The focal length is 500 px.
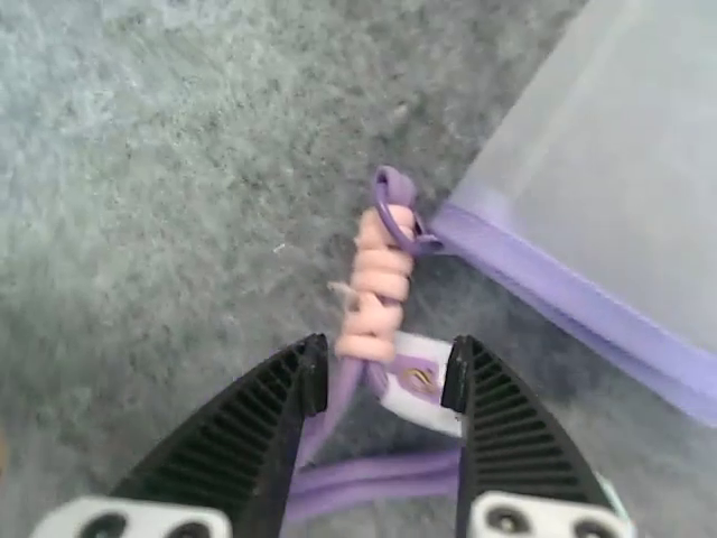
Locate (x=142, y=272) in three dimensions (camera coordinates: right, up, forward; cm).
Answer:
(-6.4, -0.1, 14.3)

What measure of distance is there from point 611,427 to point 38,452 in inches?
6.61

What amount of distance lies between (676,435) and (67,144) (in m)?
0.198

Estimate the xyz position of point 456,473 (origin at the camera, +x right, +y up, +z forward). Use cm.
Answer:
(2.6, -6.0, 14.9)

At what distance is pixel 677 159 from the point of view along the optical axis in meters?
0.152

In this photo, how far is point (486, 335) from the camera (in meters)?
0.151

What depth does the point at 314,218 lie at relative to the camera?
145 millimetres

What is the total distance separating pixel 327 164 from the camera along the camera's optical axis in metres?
0.145

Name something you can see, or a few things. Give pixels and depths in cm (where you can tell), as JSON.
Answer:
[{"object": "pink cord", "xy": [375, 291]}, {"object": "purple strap", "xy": [359, 476], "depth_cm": 14.8}, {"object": "white tag", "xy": [420, 387], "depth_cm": 13.5}]

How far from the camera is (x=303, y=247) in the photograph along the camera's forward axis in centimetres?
14.5

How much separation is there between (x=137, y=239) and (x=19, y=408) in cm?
5.8

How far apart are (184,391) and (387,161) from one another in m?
0.088

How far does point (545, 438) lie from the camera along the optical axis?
0.308ft

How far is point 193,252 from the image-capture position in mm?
144

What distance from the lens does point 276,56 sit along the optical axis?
0.469ft
